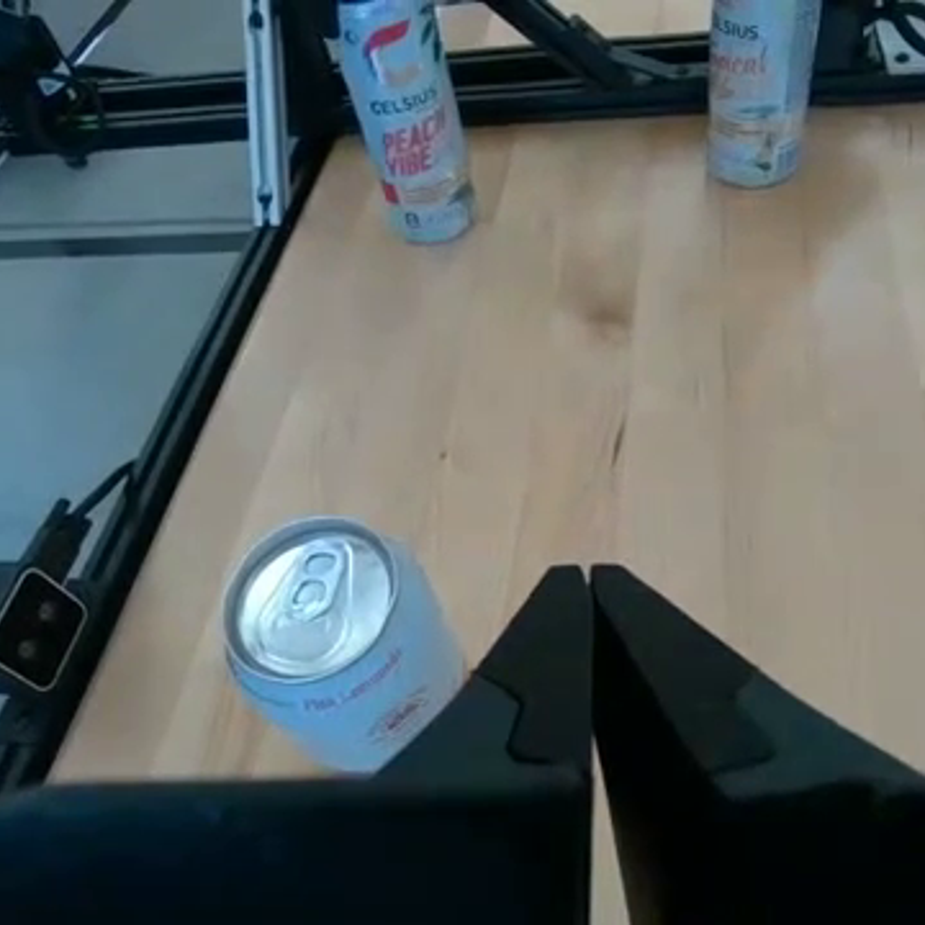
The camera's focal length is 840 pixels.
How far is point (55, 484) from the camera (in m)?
1.55
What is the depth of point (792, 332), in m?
0.44
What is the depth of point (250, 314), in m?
0.53
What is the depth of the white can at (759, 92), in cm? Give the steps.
Real span ≈ 5.4 cm
Edges: (711, 92), (809, 94)
Span in pixels = √((809 - 711)² + (94 - 92)²) = 98 px
Distance from the camera = focal length × real span / span in pixels = 840 × 5.4 / 98 = 46.3 cm
